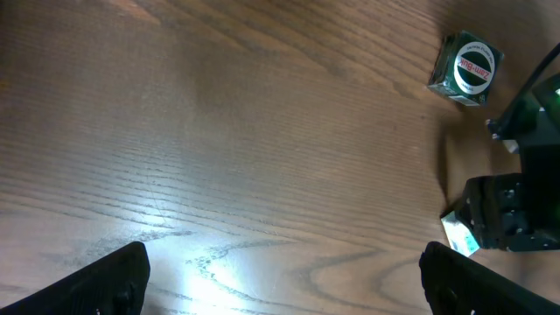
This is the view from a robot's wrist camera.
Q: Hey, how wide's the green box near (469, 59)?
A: 6.6 cm
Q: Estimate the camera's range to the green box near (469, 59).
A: 30.7 cm
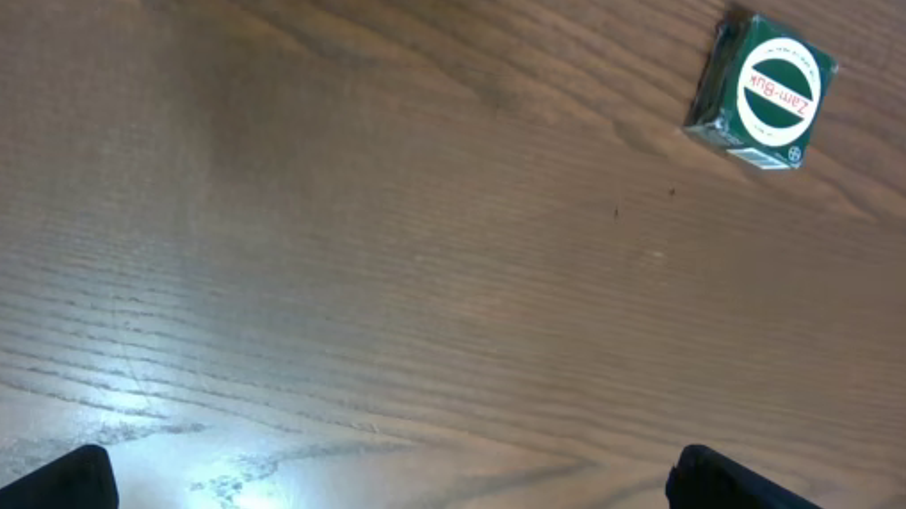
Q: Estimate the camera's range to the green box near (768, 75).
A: 30.6 cm
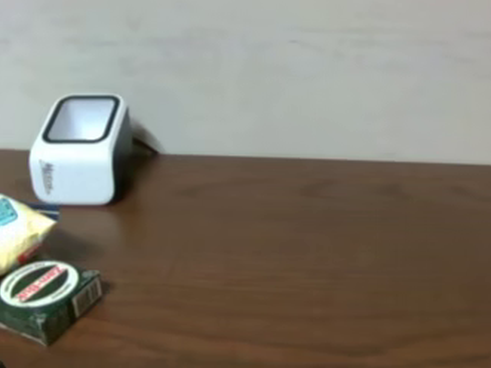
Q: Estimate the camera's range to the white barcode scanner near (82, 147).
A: 48.3 cm
